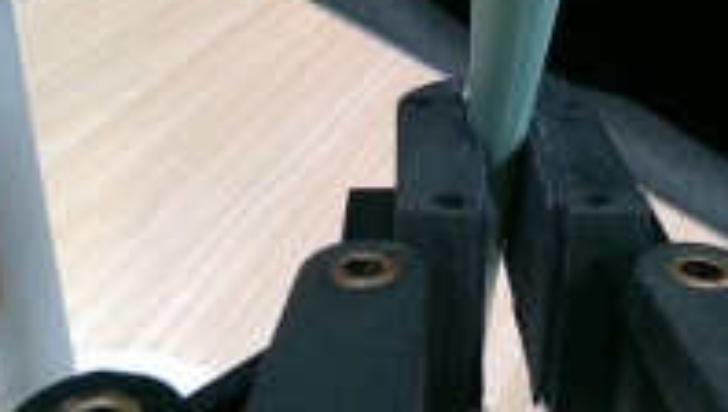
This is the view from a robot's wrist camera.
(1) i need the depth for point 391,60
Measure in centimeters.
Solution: 59.3 cm
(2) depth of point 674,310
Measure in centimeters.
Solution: 6.8 cm
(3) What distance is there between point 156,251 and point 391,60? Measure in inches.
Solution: 9.1 in
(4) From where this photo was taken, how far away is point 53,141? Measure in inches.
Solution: 19.5 in
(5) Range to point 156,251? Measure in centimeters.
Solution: 46.3 cm
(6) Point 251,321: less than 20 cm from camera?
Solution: No
